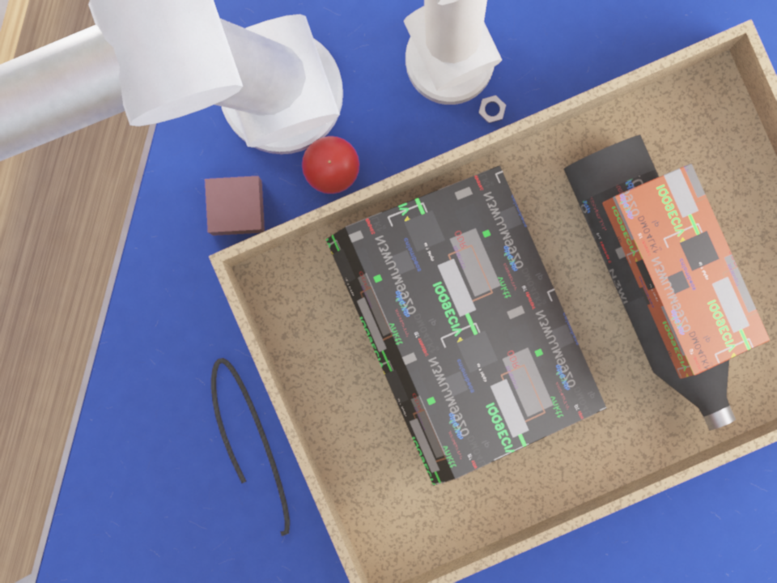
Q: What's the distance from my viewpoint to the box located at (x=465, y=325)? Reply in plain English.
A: The estimated depth of the box located at (x=465, y=325) from the camera is 2.20 m.
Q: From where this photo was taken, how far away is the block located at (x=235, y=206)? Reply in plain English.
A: In this image, the depth of the block located at (x=235, y=206) is roughly 2.25 m.
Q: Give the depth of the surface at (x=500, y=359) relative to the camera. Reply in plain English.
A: The surface at (x=500, y=359) is at a depth of 2.21 m.
